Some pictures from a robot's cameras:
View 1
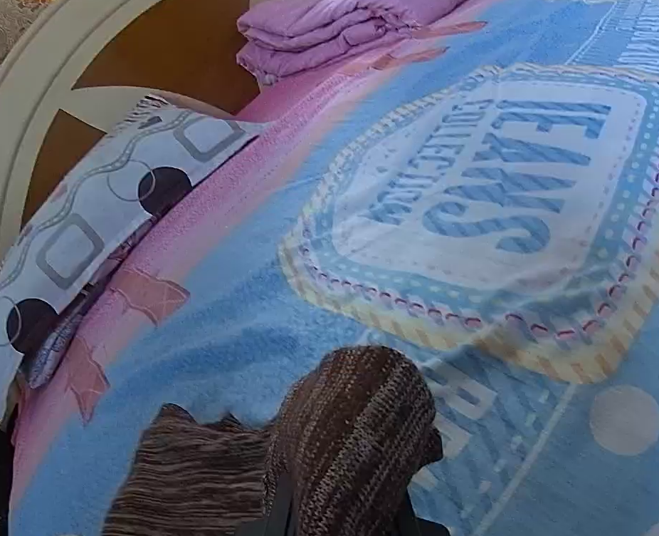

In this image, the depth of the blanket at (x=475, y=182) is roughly 29 centimetres.
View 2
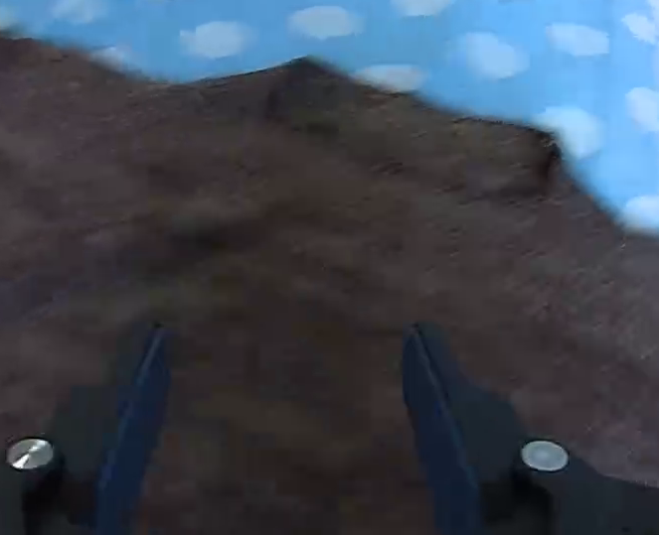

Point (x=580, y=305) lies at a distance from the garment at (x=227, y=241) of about 12 centimetres.
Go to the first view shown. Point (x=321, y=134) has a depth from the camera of 51 centimetres.
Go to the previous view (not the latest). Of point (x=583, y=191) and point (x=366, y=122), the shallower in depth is point (x=583, y=191).
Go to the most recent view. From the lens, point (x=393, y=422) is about 17 centimetres away.
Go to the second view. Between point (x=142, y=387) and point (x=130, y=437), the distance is 1 centimetre.
